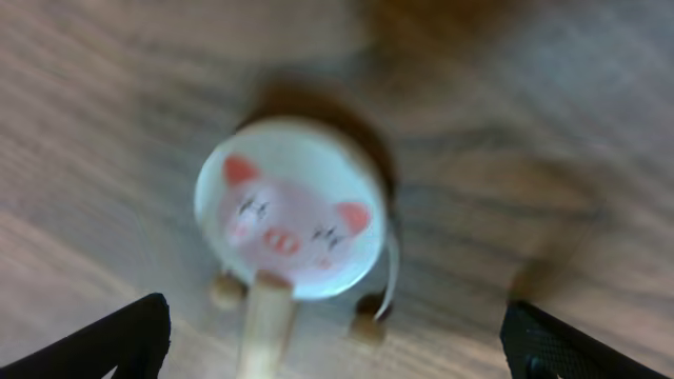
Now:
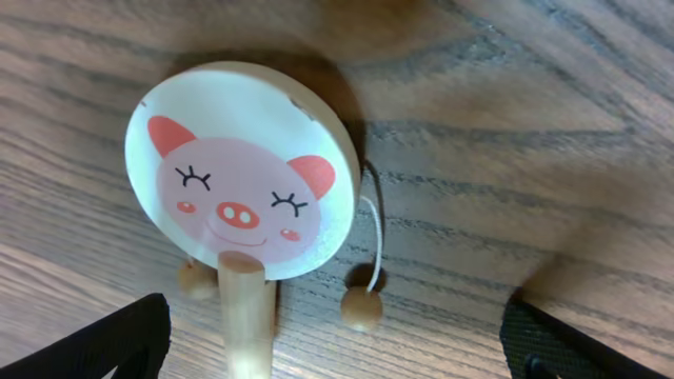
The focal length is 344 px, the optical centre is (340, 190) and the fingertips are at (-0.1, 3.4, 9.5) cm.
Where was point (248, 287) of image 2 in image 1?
[276, 304]
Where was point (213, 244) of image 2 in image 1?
[253, 263]
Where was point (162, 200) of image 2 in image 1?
[218, 221]
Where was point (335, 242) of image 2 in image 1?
[358, 273]
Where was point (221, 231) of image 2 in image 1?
[263, 252]
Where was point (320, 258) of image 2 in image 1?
[342, 285]
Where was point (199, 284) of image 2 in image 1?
[228, 296]
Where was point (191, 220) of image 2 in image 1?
[239, 240]
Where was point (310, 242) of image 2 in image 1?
[337, 271]
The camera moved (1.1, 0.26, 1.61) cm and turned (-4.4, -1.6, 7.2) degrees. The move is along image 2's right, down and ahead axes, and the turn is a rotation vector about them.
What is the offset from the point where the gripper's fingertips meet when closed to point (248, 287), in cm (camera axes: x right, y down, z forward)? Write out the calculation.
Same point in image 1: (276, 304)
Lens distortion: small
With the camera's turn undone = (276, 304) rotated by (4.4, 1.6, -7.2) degrees = (300, 281)
Shift in x = 300 - 248 = 52 px
Pixels from centre = 300 - 340 = -40 px
Depth = (focal length * move right - pixels from centre * move ahead) / shift = (344 * 1.1 - (-40) * 1.61) / 52 = (378.4 - (-64.4)) / 52 = 442.8 / 52 = 8.5 cm
Right of the camera = (x - centre x) * depth / focal length = (248 - 340) * 8.5 / 344 = -2.3 cm
Down from the camera = (y - centre y) * depth / focal length = (287 - 190) * 8.5 / 344 = 2.4 cm
From the fingertips = (right, down, depth) - fingertips = (-2.3, 2.4, 8.5) - (-0.1, 3.4, 9.5) = (-2.2, -1.0, -1.0) cm
Would closing now pinch that exact spot? maybe
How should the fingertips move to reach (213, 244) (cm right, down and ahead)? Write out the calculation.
Same point in image 1: (253, 263)
Lens distortion: small
With the camera's turn undone = (253, 263) rotated by (4.4, 1.6, -7.2) degrees = (272, 245)
Shift in x = 272 - 213 = 59 px
Pixels from centre = 272 - 340 = -68 px
Depth = (focal length * move right - pixels from centre * move ahead) / shift = (344 * 1.1 - (-68) * 1.61) / 59 = (378.4 - (-109.48)) / 59 = 487.88 / 59 = 8.3 cm
Right of the camera = (x - centre x) * depth / focal length = (213 - 340) * 8.3 / 344 = -3.1 cm
Down from the camera = (y - centre y) * depth / focal length = (244 - 190) * 8.3 / 344 = 1.3 cm
From the fingertips = (right, down, depth) - fingertips = (-3.1, 1.3, 8.3) - (-0.1, 3.4, 9.5) = (-3.0, -2.1, -1.2) cm
Would closing now pinch that exact spot? no
